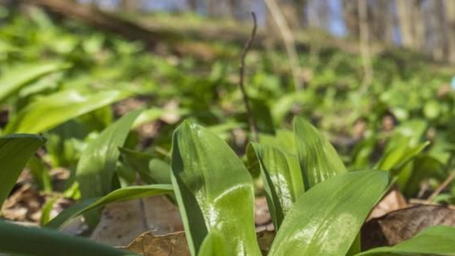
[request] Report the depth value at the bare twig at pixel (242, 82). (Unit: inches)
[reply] 28.9 inches.
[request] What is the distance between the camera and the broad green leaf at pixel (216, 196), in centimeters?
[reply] 55.2 centimeters.
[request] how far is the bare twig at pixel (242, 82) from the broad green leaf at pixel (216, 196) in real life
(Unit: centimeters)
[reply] 20.8 centimeters.
